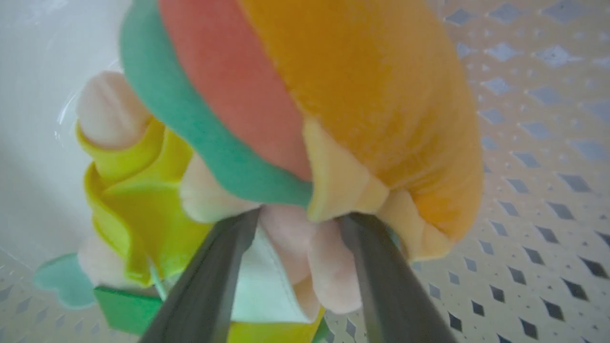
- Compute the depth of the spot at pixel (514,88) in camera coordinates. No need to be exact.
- 14 cm
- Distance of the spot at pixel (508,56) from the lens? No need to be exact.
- 13 cm
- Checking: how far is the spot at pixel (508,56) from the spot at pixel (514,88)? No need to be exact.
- 2 cm
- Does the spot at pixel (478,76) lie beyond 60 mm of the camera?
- Yes
